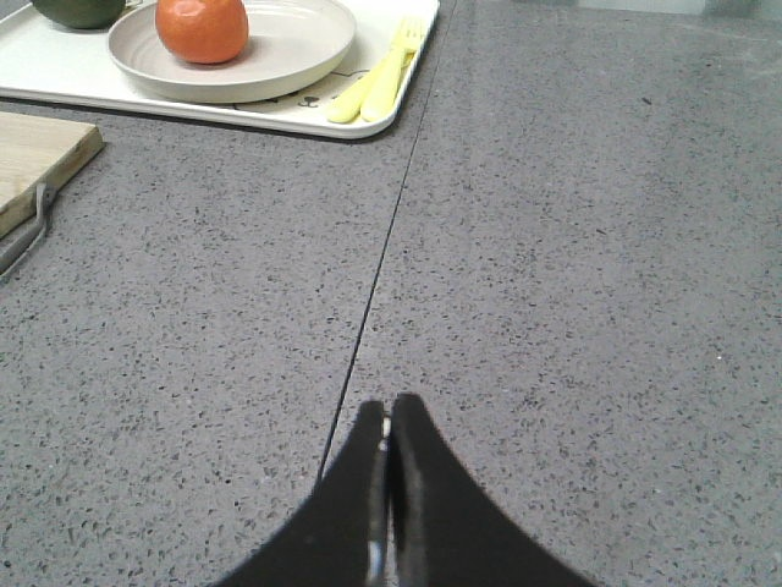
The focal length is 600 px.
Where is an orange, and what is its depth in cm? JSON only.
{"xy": [204, 31], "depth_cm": 46.4}
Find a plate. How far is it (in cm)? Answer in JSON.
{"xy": [299, 37], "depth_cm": 55.4}
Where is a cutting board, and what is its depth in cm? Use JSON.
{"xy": [42, 149], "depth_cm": 39.2}
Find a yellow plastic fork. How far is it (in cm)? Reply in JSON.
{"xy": [408, 37], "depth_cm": 53.0}
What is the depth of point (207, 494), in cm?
24.6
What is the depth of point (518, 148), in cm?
42.5
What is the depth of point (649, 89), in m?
0.487
